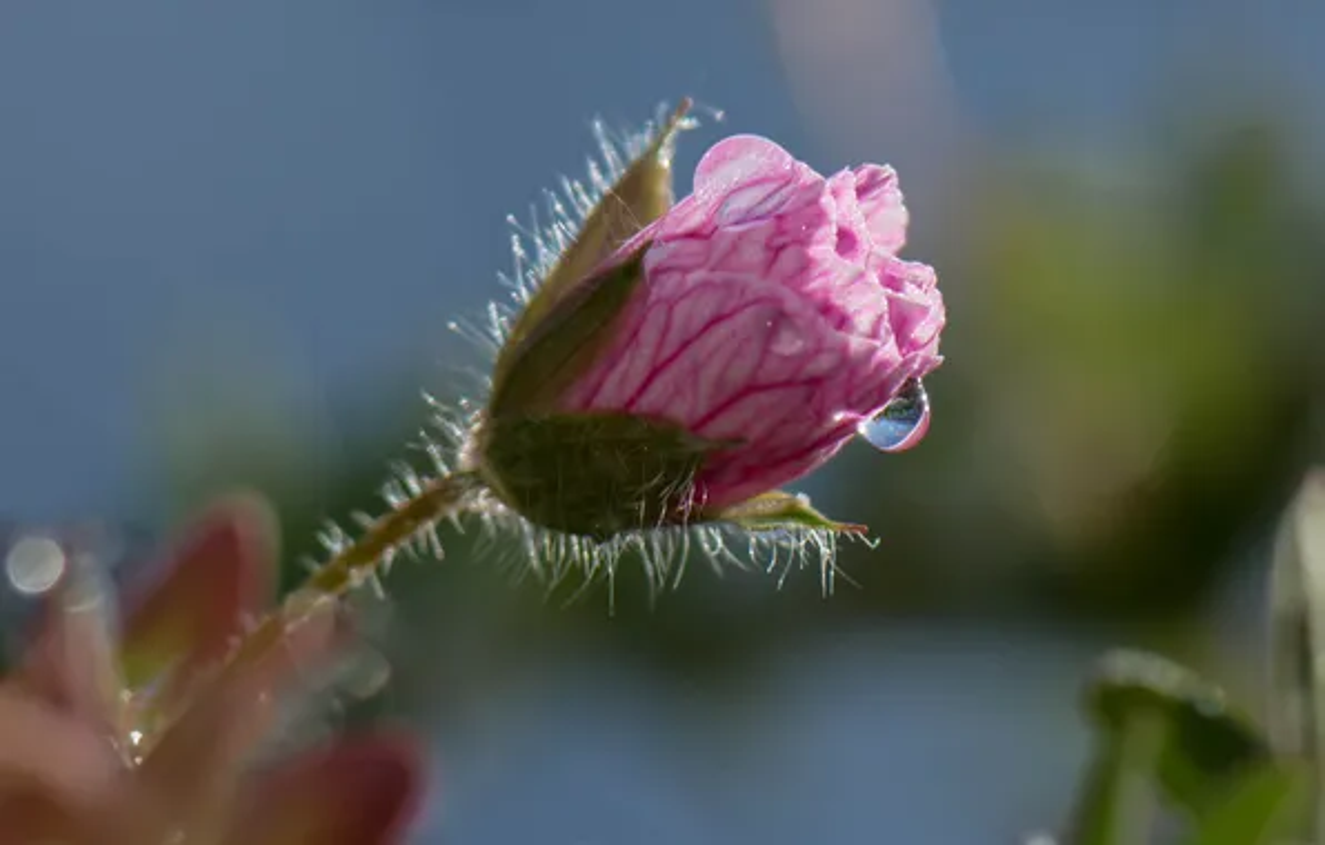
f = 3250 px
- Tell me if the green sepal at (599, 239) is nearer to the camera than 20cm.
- Yes.
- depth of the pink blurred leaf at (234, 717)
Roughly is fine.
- About 7cm.
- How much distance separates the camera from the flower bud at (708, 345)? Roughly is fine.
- About 8cm.
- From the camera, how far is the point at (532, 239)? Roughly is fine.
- About 8cm.
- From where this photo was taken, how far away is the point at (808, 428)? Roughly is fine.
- About 8cm.
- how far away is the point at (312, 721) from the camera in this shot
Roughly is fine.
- About 8cm.
